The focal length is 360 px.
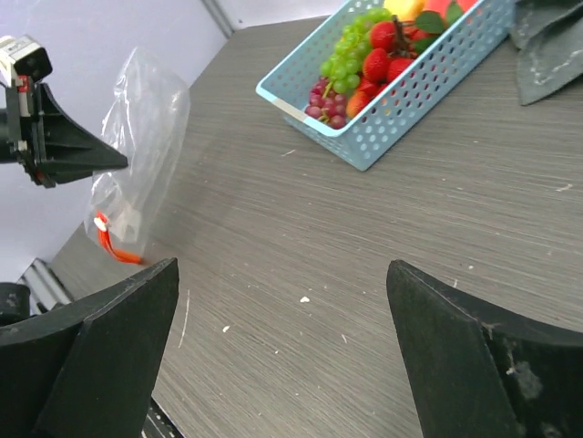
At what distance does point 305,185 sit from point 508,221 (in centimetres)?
24.5

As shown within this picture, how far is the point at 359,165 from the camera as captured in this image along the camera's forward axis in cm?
44.2

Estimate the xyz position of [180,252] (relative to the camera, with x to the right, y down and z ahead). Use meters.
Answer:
(-0.161, 0.044, 0.545)

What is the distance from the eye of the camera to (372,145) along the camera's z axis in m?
0.425

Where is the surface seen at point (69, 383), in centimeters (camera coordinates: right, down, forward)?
(-4.6, 3.4, 7.5)

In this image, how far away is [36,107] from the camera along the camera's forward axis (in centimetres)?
37.3

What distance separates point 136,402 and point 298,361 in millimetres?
278

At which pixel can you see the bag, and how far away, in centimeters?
(146, 137), 45.1 centimeters

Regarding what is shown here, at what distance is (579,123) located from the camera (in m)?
0.348

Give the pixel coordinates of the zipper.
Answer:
[113, 252]

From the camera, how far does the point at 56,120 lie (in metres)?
0.384

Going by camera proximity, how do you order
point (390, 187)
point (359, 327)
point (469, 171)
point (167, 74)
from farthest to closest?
point (167, 74) > point (390, 187) > point (469, 171) > point (359, 327)

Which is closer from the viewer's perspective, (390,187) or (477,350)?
(477,350)

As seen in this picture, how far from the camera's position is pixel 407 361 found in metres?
0.126

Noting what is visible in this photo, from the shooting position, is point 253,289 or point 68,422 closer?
point 68,422

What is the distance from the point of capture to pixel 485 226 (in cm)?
34.2

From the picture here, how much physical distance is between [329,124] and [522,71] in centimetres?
23.0

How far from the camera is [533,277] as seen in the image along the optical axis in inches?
11.81

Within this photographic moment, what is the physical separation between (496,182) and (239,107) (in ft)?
1.580
